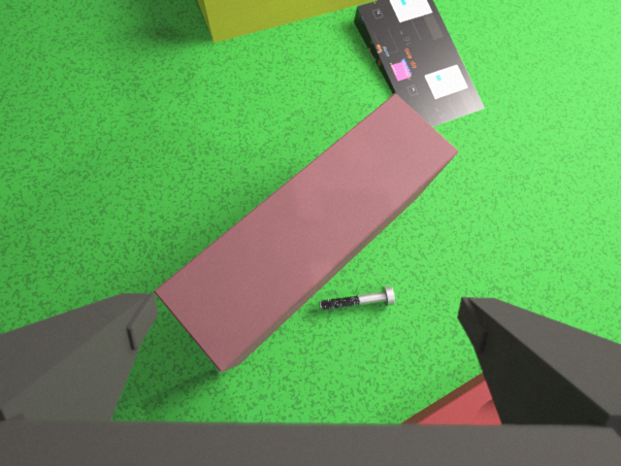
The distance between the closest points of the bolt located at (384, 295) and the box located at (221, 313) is 0.005m.
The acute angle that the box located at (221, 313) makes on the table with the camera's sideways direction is 43 degrees.
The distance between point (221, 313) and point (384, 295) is 0.100m.
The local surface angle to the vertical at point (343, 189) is 90 degrees.
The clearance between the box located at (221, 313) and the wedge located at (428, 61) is 0.034m.
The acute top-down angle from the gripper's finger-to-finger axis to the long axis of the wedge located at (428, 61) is 66 degrees.
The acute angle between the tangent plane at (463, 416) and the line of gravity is 90 degrees.
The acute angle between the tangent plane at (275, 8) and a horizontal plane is 90 degrees.
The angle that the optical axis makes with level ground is 73 degrees.
